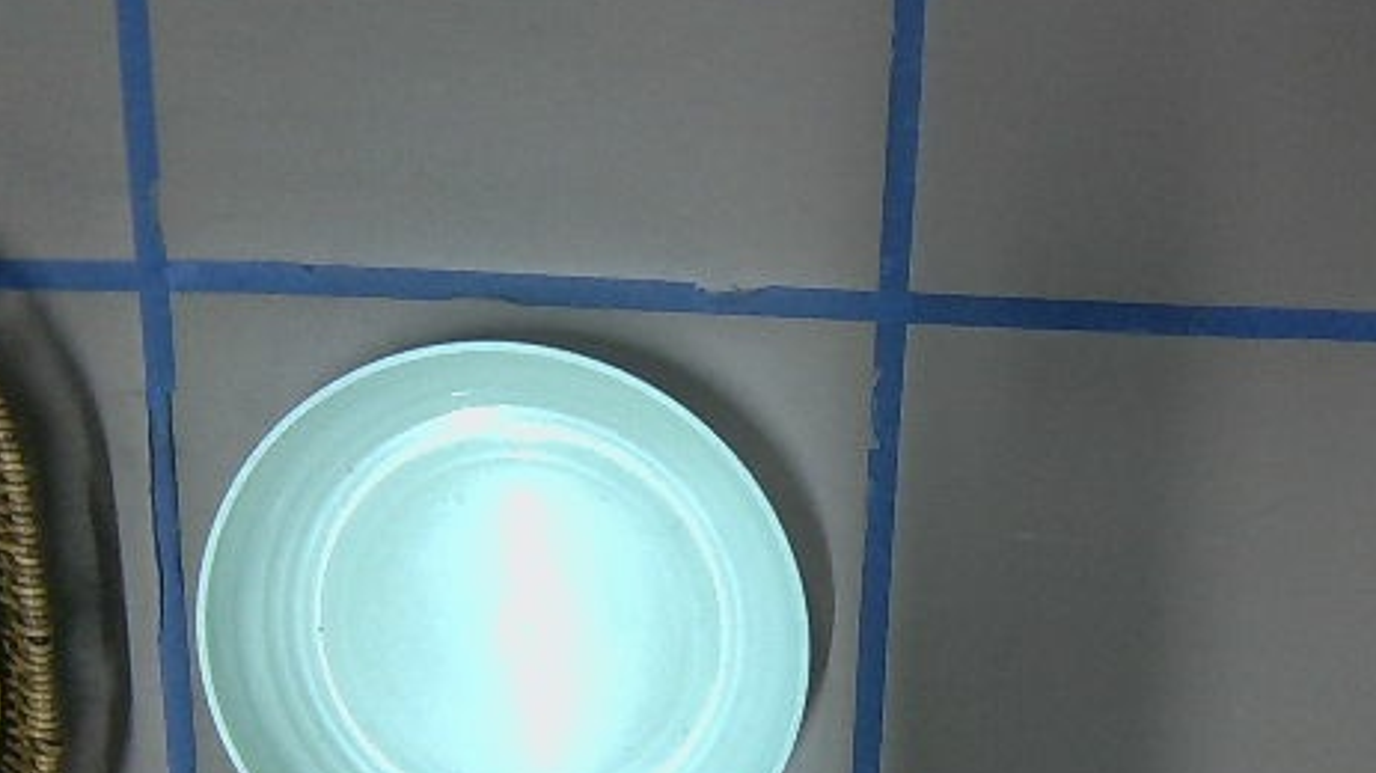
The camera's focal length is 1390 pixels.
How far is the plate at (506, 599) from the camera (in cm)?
45.0
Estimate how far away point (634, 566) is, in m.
0.461
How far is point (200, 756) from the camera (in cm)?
48.3
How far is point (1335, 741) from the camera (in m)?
0.483
